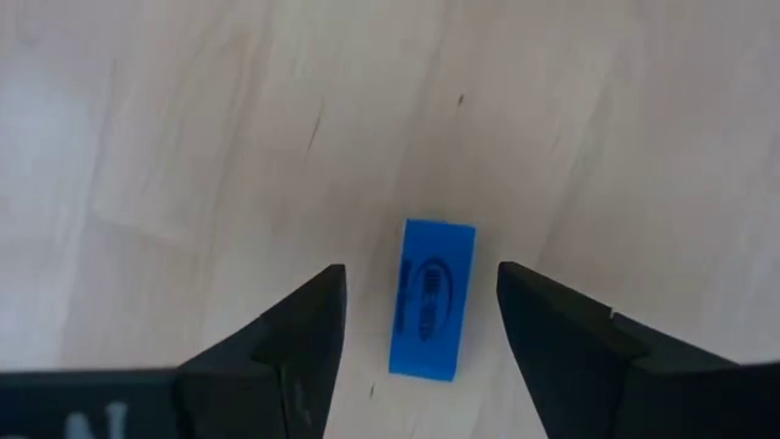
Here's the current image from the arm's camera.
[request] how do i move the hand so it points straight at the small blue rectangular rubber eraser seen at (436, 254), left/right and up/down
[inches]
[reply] right: 0.1 inches, then up: 0.3 inches
